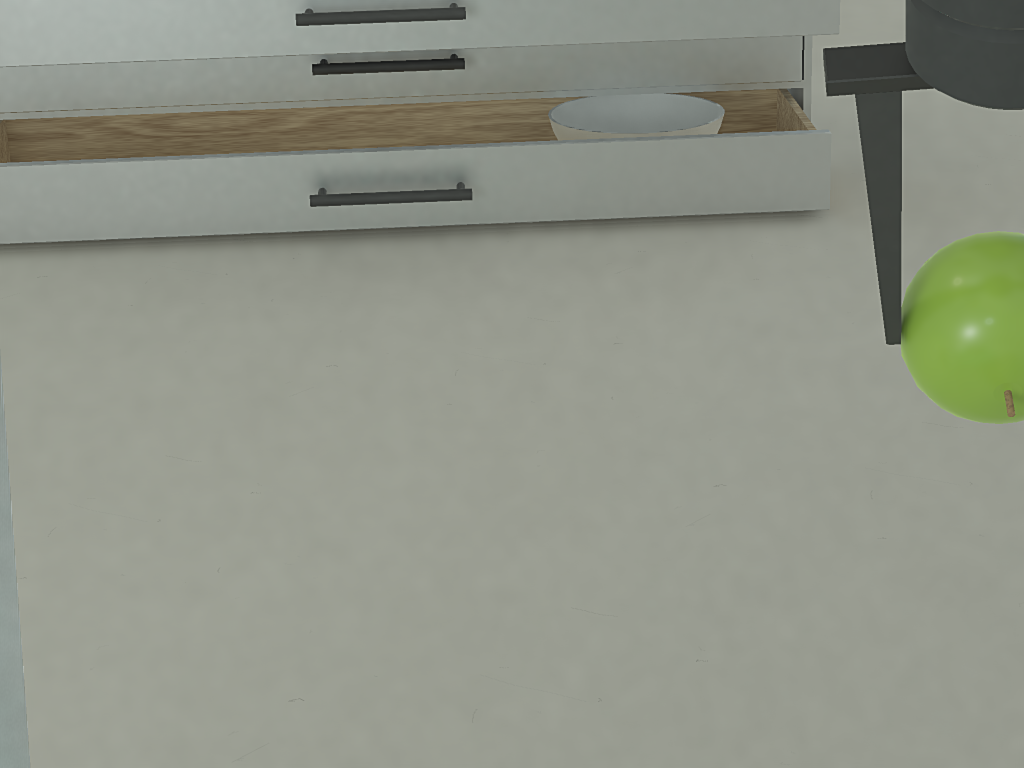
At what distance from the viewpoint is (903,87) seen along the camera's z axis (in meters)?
0.652

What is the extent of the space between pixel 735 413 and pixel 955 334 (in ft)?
2.813

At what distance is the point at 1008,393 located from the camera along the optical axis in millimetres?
718

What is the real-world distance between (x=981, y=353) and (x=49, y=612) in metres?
0.745

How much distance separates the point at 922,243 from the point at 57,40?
2.609 feet

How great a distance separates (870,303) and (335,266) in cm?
48.1

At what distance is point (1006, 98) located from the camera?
24.61 inches

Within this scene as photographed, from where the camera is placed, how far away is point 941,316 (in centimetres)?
71.8

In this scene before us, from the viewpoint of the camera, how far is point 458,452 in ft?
4.979

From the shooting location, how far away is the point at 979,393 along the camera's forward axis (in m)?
0.722

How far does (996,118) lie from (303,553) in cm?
127.6

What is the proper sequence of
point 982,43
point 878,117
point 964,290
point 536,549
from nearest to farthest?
1. point 982,43
2. point 878,117
3. point 964,290
4. point 536,549

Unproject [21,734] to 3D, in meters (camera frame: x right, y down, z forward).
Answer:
(-0.127, 0.091, 0.559)

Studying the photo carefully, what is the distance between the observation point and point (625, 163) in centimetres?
200.4

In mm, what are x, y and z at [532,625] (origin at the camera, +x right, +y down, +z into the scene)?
(12, 141, 1264)

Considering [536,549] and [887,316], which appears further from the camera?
[536,549]

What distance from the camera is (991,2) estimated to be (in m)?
0.602

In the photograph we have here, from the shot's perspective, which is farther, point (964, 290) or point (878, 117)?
point (964, 290)

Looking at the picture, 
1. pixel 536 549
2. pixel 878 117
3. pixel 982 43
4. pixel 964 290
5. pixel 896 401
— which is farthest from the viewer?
pixel 896 401

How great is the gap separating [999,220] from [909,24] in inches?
55.64

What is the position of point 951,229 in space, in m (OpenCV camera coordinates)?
(0.405, -0.142, 1.988)

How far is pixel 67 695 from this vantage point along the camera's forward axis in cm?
120.1

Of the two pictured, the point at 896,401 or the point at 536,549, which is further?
the point at 896,401
